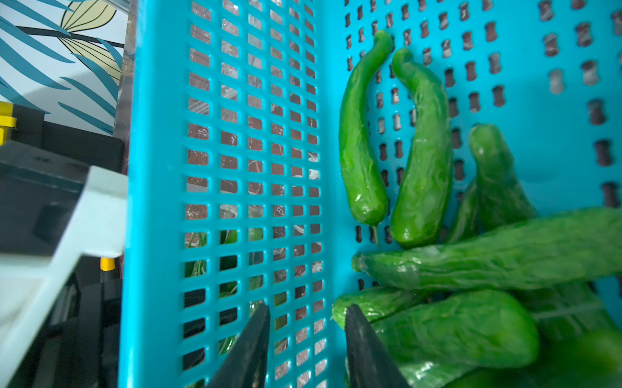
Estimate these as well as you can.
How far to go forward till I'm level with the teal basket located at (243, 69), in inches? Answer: 2.8
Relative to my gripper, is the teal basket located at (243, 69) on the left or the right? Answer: left
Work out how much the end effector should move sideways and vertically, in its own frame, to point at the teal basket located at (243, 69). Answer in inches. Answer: left by 1.4, up by 3.6
